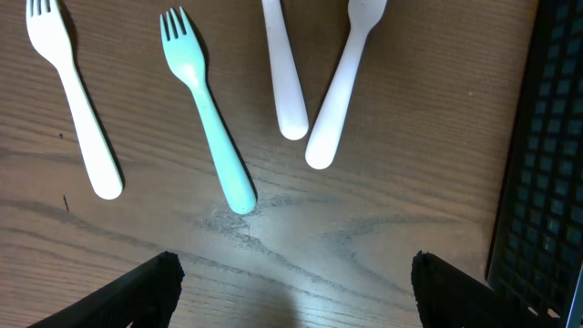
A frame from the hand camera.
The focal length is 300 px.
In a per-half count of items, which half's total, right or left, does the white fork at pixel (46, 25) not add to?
Right.

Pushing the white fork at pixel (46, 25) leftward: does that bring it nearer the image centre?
No.

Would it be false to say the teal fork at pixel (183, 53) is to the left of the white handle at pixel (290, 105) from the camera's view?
No.

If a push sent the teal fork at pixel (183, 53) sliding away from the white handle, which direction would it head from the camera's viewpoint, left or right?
Left.

